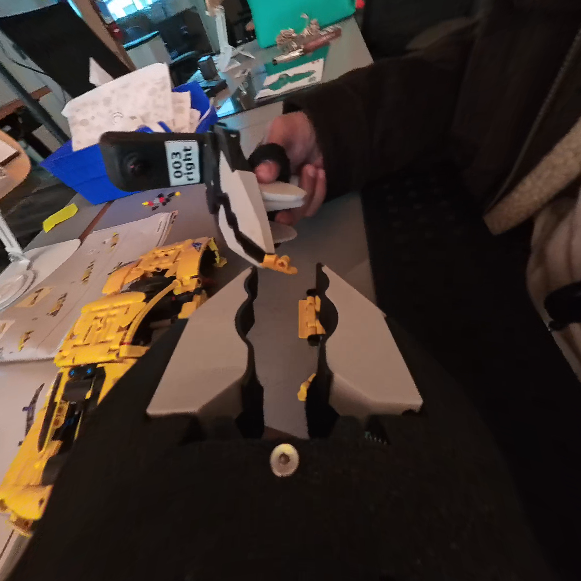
Find the distance between pixel (567, 0) and the camera. I need it in centimetres. 14.1 cm.
How far is pixel (202, 317) from where the picture was taken? I need it in centimetres. 9.3 cm.
Could you estimate how far pixel (322, 194) is from the camera? I need it in centimetres. 24.6 cm.
Between pixel (322, 194) and pixel (347, 102), how far is it? I need it in centimetres. 8.2 cm.
At what distance from the camera does pixel (448, 159) appear? I need it in centimetres. 27.0 cm.
Along the viewing direction, how far away is pixel (343, 126)? I need it in centimetres. 22.8 cm.
Measure how far pixel (560, 274) and pixel (448, 159) are from each other. I need it in centimetres. 15.8 cm.
